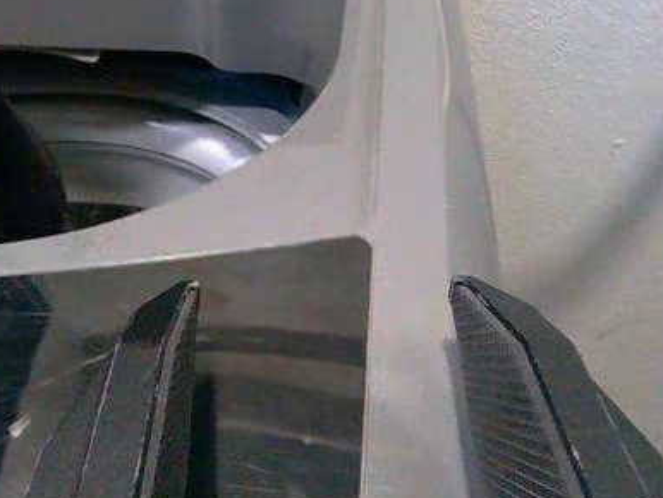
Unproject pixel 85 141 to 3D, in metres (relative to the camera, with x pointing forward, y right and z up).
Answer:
(0.459, -0.169, 0.074)

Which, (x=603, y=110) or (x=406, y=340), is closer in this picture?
(x=406, y=340)

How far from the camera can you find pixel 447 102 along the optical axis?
173mm

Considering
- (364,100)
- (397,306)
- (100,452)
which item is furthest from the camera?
(364,100)

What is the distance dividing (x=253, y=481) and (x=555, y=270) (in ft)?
2.007

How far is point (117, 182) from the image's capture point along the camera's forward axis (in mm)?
477

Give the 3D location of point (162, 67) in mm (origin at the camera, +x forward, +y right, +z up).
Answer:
(431, -108, 116)

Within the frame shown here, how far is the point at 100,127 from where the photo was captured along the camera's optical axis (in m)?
0.453

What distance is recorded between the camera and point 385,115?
0.559ft

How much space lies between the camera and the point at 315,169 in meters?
0.162

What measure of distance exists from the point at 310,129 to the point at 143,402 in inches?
4.47

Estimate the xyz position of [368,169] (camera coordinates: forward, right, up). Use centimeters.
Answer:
(15.9, 0.8, 1.8)

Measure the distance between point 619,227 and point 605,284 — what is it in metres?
0.064

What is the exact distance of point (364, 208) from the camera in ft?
0.477

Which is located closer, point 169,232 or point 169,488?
point 169,488

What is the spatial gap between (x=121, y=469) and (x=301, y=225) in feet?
0.259

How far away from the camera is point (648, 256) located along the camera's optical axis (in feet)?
2.147

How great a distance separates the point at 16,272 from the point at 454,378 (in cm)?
8.6

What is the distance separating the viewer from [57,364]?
4.69 inches

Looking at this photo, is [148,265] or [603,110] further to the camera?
[603,110]

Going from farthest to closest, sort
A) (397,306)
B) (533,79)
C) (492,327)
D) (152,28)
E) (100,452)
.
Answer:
(533,79)
(152,28)
(397,306)
(492,327)
(100,452)

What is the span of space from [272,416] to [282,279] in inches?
1.16

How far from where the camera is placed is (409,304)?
0.123 m
